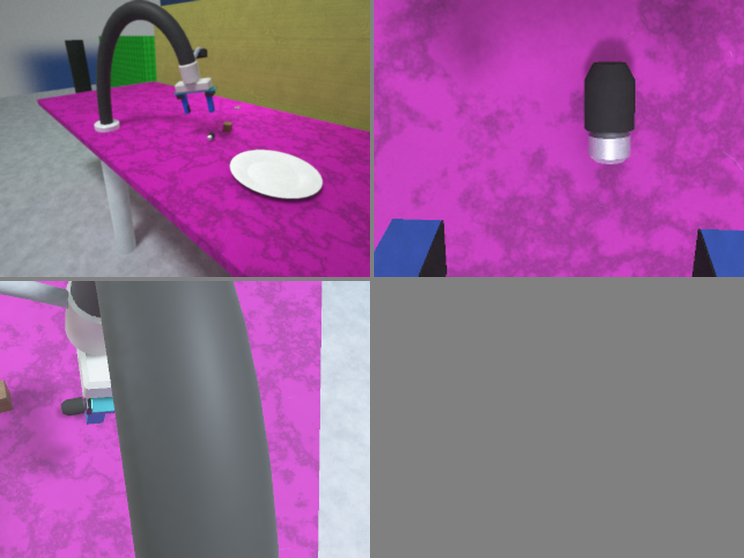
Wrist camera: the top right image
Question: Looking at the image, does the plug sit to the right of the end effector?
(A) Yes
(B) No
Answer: A

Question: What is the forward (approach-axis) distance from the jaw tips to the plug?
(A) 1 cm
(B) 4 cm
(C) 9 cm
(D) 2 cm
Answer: C

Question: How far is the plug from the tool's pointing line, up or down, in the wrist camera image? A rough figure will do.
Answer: 1 cm up.

